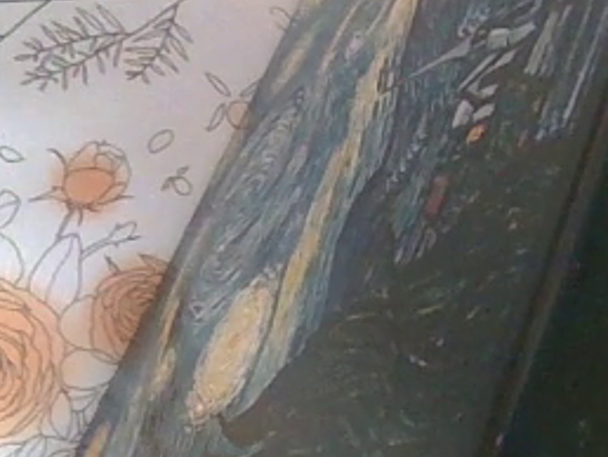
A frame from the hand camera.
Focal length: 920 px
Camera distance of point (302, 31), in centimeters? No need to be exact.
It's about 26 centimeters away.
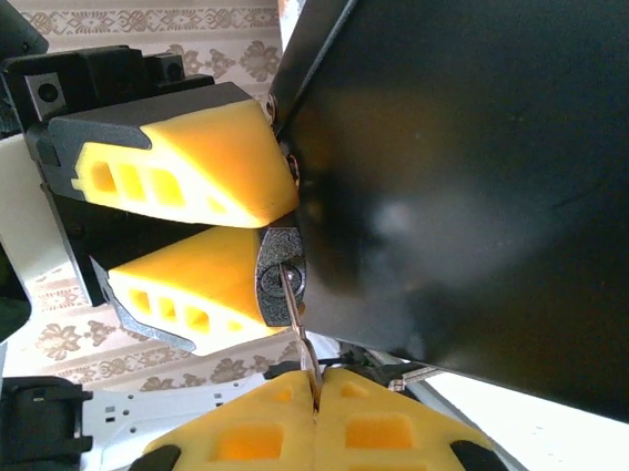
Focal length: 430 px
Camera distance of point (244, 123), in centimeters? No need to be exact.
It's about 11 centimeters away.
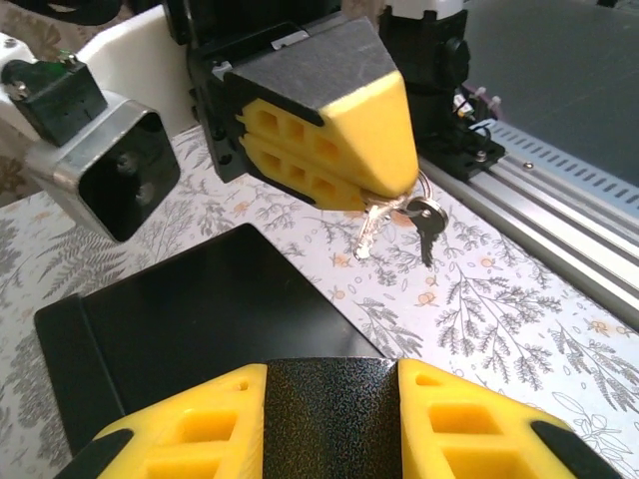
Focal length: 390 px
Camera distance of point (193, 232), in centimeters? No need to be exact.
It's about 44 centimeters away.
